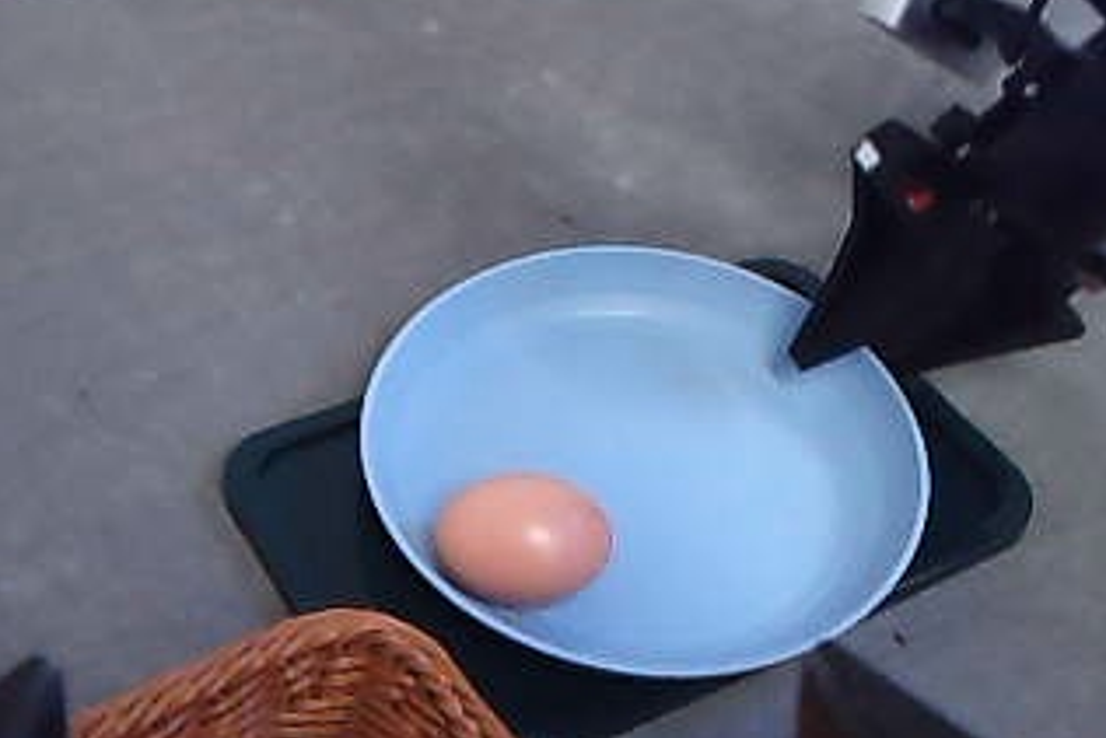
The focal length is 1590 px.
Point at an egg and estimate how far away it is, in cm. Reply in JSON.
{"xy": [523, 540], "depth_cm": 52.7}
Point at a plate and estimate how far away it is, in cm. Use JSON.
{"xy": [764, 484], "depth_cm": 60.1}
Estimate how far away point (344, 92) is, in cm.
78.2
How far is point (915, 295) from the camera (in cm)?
58.1
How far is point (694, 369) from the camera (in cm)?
64.0
